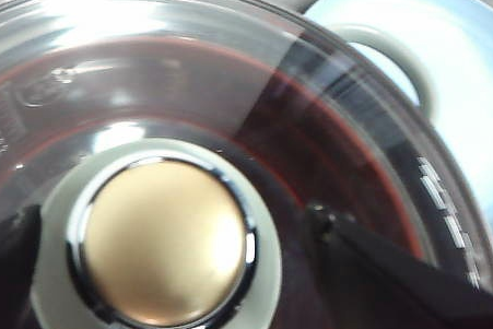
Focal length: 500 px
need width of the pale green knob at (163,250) 3.8 centimeters
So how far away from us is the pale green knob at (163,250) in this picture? 11.5 centimeters
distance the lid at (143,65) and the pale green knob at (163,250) 12.0 centimeters
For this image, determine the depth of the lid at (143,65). 22.1 centimeters
